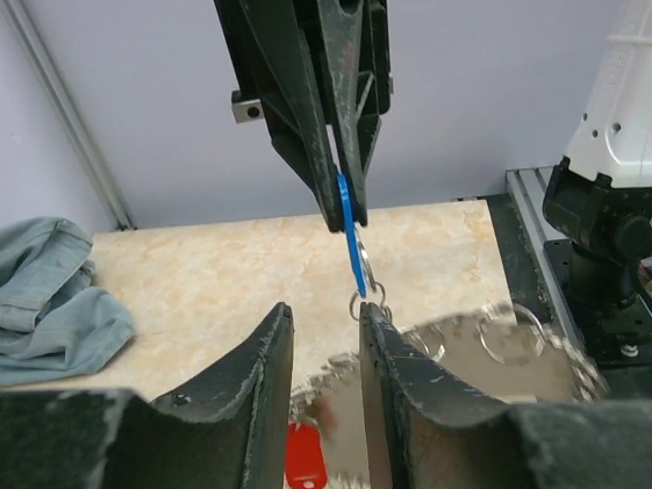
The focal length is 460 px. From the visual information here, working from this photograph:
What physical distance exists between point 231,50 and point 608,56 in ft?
1.035

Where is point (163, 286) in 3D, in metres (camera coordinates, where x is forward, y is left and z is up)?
(0.667, 0.240, -0.062)

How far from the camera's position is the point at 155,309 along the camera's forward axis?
2.033ft

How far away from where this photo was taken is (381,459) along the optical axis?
0.085 m

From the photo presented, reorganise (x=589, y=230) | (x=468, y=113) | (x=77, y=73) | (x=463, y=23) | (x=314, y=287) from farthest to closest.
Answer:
(x=77, y=73), (x=468, y=113), (x=463, y=23), (x=314, y=287), (x=589, y=230)

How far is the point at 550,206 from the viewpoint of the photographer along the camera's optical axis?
432mm

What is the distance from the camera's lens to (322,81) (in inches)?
6.82

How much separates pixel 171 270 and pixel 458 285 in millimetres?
429

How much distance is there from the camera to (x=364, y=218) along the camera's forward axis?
0.162 m

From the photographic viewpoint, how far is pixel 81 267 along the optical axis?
655 millimetres

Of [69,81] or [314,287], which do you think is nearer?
[314,287]

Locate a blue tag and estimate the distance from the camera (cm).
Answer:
(349, 227), 15.9 cm

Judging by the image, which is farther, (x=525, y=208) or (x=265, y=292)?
(x=525, y=208)

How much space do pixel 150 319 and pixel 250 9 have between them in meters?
0.520

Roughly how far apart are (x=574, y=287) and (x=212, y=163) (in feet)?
2.020

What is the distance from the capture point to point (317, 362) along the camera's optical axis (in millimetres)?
482

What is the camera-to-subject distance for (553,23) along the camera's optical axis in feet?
2.049

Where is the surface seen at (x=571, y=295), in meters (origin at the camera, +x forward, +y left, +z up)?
(0.474, -0.258, -0.054)
